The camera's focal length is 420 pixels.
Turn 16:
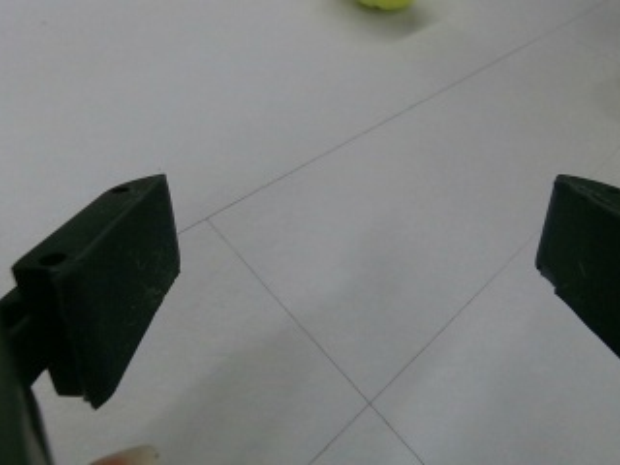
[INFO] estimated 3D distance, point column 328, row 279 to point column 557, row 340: 9.1 cm.
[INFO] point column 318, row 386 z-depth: 13.7 cm.
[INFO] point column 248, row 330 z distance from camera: 14.5 cm.
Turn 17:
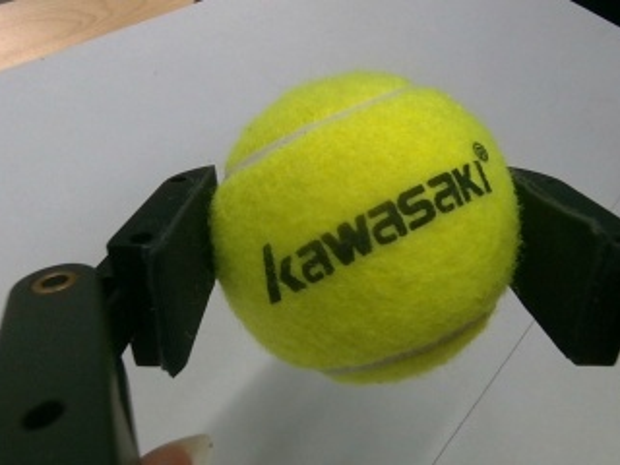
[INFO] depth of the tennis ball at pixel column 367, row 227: 7.7 cm.
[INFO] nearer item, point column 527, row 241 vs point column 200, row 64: Point column 527, row 241.
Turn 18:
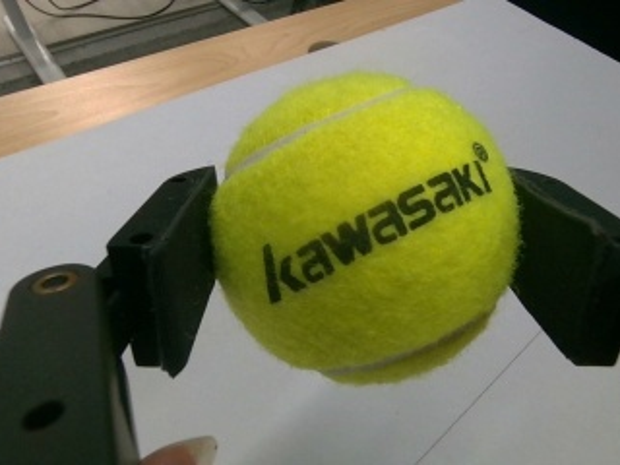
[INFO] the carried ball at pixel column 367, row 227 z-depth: 7.6 cm.
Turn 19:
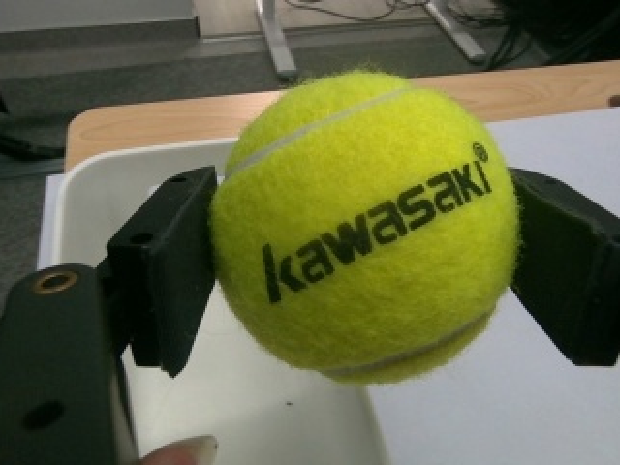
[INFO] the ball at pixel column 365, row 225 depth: 7.6 cm.
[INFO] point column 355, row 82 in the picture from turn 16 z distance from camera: 23.5 cm.
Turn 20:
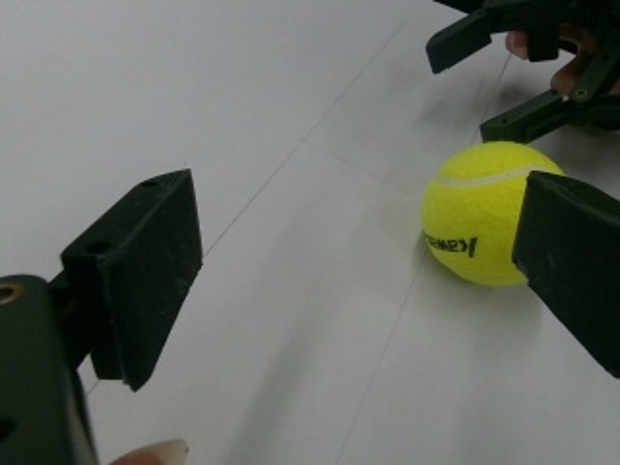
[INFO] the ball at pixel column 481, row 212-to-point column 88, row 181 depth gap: 4.7 cm.
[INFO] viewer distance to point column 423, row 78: 31.5 cm.
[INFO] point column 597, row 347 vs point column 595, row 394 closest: Point column 597, row 347.
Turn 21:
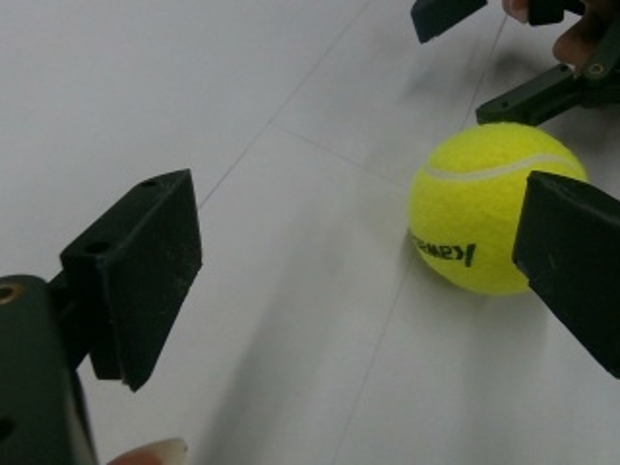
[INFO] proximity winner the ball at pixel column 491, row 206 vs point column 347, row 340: The ball at pixel column 491, row 206.
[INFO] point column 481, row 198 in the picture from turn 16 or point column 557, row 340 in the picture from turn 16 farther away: Point column 481, row 198 in the picture from turn 16.
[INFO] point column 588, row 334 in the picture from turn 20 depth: 8.0 cm.
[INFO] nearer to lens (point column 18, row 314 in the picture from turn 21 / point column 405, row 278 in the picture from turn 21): Point column 18, row 314 in the picture from turn 21.
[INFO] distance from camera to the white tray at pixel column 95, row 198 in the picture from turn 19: 19.0 cm.
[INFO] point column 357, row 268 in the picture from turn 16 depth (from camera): 16.4 cm.
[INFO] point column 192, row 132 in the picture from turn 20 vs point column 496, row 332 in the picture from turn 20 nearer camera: Point column 496, row 332 in the picture from turn 20.
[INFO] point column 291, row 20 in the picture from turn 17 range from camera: 31.0 cm.
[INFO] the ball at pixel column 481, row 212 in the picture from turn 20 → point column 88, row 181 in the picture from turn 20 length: 18.6 cm.
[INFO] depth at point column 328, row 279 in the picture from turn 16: 16.0 cm.
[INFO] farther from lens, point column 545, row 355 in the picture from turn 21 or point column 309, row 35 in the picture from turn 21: Point column 309, row 35 in the picture from turn 21.
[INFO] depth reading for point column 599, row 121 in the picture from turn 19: 38.3 cm.
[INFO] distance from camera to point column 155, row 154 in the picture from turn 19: 19.0 cm.
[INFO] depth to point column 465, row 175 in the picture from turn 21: 14.1 cm.
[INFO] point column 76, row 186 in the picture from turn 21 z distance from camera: 18.0 cm.
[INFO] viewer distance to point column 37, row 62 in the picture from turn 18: 141.5 cm.
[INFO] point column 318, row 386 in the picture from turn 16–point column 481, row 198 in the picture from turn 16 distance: 11.8 cm.
